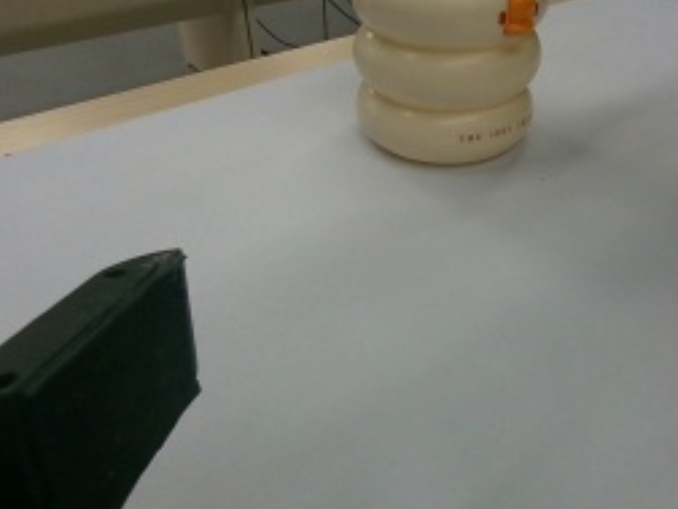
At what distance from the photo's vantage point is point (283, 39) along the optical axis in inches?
77.05

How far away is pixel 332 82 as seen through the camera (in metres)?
0.413

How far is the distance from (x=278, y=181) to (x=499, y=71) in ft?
0.420

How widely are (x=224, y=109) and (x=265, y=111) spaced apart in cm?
2.6

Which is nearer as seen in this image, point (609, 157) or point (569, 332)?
point (569, 332)

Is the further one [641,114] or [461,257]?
[641,114]

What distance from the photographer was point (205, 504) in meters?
0.181

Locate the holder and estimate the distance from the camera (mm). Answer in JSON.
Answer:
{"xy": [447, 44], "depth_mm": 270}

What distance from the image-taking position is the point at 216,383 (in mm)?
216

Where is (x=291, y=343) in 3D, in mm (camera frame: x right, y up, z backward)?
(-17, -33, -228)

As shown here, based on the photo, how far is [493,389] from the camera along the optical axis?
0.203m

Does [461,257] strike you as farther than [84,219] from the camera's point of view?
No

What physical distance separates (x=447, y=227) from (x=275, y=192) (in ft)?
0.301

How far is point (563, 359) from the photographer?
0.211 metres

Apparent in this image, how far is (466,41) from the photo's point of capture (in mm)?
268

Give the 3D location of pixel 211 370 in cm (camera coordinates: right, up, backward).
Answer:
(-4.5, -4.2, -22.1)

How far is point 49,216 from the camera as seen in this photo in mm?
302

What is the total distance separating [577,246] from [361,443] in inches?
5.47
